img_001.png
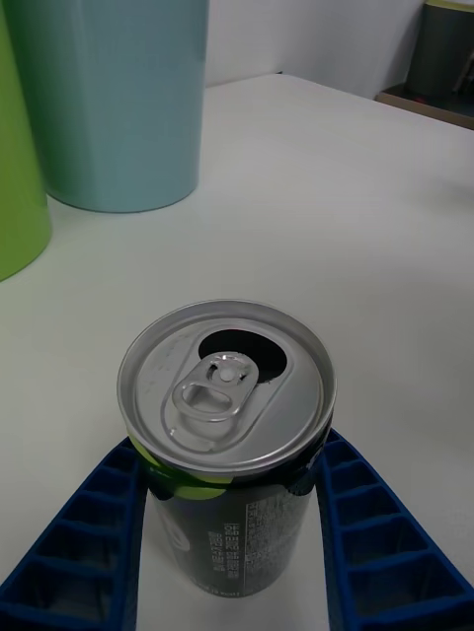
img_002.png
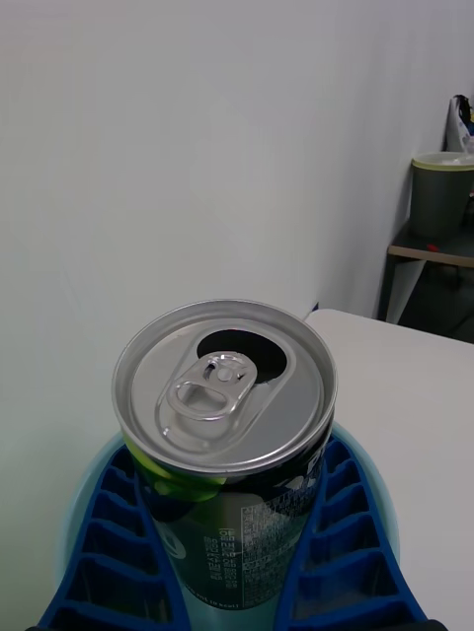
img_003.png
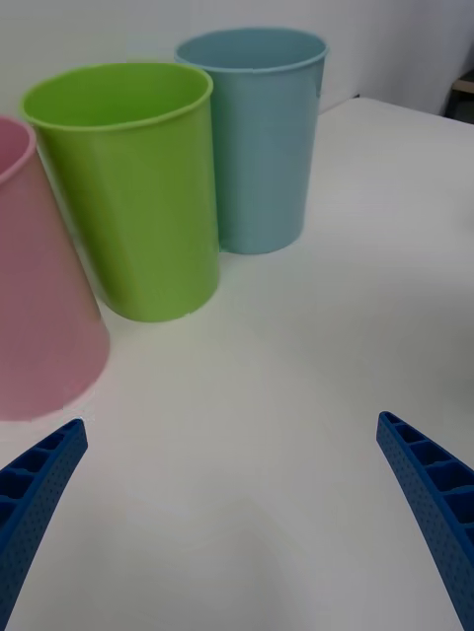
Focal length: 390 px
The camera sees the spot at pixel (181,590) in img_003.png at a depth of 27.4 cm.
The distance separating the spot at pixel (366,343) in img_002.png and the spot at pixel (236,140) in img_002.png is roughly 40.3 cm.
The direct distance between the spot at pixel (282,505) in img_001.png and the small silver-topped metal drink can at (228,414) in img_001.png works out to 3.0 cm.
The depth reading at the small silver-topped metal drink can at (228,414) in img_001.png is 9.6 cm.
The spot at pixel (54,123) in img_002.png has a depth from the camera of 24.1 cm.
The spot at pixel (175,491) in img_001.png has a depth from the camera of 9.7 cm.
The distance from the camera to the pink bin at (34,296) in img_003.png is 29.1 cm.
